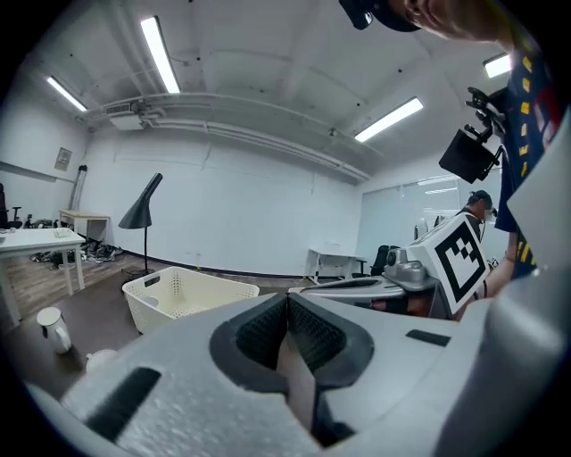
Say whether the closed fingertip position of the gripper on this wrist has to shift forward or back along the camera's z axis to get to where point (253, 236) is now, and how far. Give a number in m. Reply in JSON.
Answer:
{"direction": "forward", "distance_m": 2.629}

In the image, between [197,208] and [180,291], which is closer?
[180,291]

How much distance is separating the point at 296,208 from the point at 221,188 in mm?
1653

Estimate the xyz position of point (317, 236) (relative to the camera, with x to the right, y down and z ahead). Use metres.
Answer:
(0.772, 0.223, 3.156)

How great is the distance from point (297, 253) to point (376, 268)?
65.03 inches

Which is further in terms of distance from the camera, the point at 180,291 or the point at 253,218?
the point at 253,218

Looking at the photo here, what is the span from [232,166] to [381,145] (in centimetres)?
358.3

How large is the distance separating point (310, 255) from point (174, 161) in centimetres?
371.4

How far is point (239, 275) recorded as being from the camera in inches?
104.86

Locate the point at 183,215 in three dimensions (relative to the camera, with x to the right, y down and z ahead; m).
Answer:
(-2.027, -0.243, 2.316)

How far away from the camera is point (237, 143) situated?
260.4cm

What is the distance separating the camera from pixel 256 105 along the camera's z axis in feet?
6.946

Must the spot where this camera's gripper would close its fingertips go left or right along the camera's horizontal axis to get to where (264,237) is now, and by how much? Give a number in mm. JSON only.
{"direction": "left", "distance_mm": 436}

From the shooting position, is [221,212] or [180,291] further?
[221,212]

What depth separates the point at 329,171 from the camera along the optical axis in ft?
10.674

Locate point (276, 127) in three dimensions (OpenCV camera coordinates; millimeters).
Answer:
(-194, -2248, 2594)

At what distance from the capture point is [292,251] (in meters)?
2.991

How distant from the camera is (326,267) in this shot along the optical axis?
10.228 ft

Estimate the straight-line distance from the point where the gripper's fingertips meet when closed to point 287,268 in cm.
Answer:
300.6

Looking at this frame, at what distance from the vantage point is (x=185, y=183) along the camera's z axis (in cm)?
230.7

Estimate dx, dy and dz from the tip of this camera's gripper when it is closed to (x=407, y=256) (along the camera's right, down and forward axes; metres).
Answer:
(0.132, -0.020, 0.011)

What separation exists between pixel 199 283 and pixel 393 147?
3.964m

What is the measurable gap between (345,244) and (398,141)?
9.332ft

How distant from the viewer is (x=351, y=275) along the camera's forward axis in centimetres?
305.3

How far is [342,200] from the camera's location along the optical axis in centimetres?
334.3
